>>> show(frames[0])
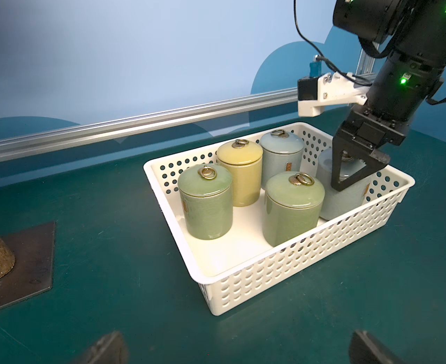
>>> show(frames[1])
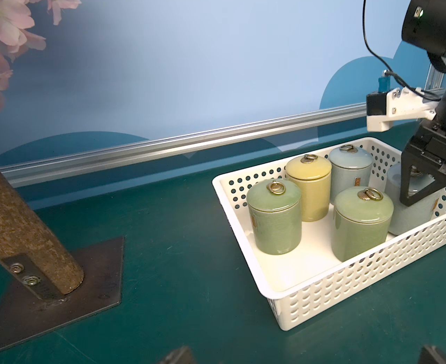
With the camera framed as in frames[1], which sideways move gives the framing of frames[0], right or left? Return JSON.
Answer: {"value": "right"}
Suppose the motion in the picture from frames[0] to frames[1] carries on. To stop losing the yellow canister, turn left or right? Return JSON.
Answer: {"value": "right"}
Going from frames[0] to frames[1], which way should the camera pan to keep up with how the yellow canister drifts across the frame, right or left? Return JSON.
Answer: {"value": "right"}
